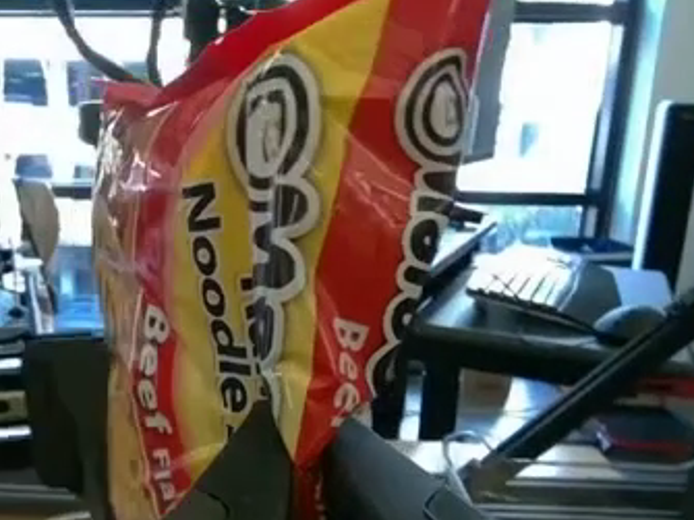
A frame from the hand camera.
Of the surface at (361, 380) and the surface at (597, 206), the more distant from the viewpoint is the surface at (597, 206).
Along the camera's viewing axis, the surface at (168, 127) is 12.5 centimetres out.
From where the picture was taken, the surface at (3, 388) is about 22.6 centimetres away.
